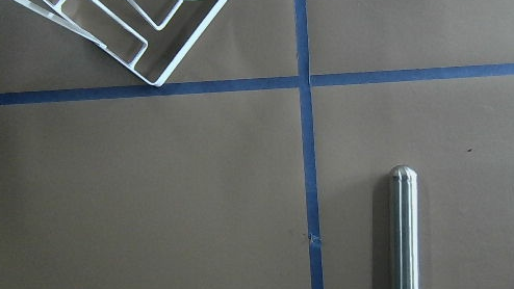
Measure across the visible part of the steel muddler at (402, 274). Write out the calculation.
Physical size ≈ 2.1 cm
Edge pixels: (393, 274), (419, 274)
Apparent size = 419 − 393 = 26 px
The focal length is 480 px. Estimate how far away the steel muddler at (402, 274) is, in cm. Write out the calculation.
Depth = focal length × physical size ÷ apparent size = 480 × 2.1 ÷ 26 = 38.8 cm
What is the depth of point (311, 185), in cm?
40.5
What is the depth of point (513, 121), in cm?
41.1
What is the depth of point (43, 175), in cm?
40.0
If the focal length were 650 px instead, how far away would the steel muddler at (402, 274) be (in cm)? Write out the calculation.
Depth = focal length × physical size ÷ apparent size = 650 × 2.1 ÷ 26 = 52.5 cm
